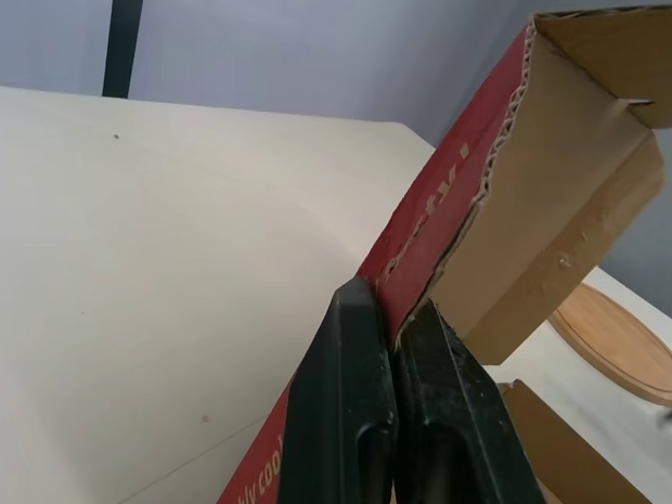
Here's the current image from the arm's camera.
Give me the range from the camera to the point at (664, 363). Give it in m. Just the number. 0.524
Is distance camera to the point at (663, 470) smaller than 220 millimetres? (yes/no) no
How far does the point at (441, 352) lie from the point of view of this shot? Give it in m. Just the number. 0.066
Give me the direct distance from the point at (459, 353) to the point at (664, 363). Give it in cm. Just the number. 60.8
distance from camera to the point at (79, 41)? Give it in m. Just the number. 0.545
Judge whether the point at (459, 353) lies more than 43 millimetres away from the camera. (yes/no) yes
